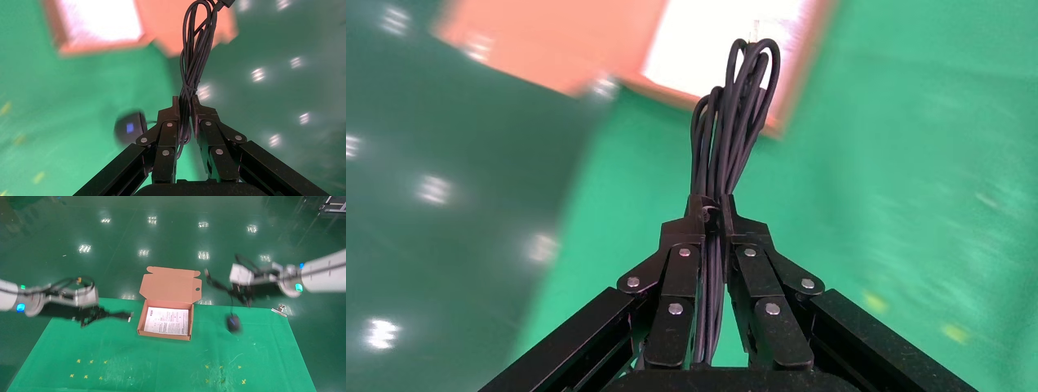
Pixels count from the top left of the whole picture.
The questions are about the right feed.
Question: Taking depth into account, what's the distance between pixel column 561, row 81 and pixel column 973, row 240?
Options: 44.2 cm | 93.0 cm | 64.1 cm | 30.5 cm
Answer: 44.2 cm

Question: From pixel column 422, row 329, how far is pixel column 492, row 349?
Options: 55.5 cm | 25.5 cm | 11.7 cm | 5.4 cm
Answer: 11.7 cm

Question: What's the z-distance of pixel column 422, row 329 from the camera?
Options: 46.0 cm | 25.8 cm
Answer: 46.0 cm

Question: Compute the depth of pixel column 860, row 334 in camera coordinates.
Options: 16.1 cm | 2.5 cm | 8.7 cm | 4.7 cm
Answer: 8.7 cm

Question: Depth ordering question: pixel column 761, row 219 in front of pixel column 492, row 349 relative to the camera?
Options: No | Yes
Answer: Yes

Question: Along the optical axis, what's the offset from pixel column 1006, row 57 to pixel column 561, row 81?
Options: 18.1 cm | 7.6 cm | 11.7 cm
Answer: 11.7 cm

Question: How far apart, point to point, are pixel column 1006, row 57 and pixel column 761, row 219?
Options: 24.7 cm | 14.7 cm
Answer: 24.7 cm

